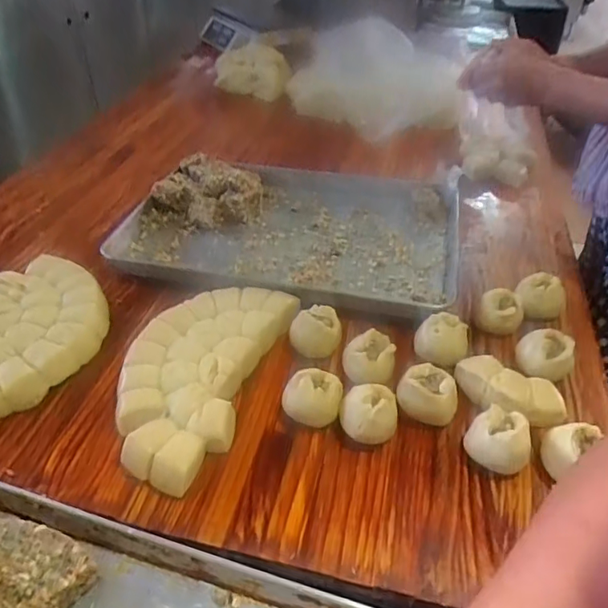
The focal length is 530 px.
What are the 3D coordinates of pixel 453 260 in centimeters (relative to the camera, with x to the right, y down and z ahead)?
(28.2, -8.3, 99.7)

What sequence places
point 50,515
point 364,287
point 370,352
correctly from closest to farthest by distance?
point 50,515 → point 370,352 → point 364,287

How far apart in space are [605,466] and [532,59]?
0.656m

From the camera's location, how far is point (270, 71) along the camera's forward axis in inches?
70.54

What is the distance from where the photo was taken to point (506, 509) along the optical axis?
61.1 cm

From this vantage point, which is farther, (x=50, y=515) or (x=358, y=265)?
(x=358, y=265)

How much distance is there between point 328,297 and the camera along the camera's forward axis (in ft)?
2.727

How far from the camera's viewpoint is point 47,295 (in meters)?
0.839

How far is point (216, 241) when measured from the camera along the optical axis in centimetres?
102.2

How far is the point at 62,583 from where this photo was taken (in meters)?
0.534

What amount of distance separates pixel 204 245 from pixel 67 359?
35.4 centimetres

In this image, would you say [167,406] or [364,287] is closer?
[167,406]

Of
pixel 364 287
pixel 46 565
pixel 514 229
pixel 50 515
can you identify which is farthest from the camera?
pixel 514 229

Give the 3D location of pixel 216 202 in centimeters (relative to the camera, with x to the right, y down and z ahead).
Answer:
(-17.5, -20.4, 106.0)

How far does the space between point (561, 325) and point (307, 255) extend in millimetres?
449

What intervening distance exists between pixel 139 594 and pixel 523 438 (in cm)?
46.7

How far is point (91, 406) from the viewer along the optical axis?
2.376ft

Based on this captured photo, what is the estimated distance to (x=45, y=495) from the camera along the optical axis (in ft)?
2.018

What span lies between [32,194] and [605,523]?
4.005 feet

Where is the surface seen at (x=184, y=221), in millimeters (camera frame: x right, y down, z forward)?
(-237, -163, 1049)

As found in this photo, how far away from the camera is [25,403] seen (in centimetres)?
70.9

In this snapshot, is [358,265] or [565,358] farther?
[358,265]

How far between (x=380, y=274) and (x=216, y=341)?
1.092 ft
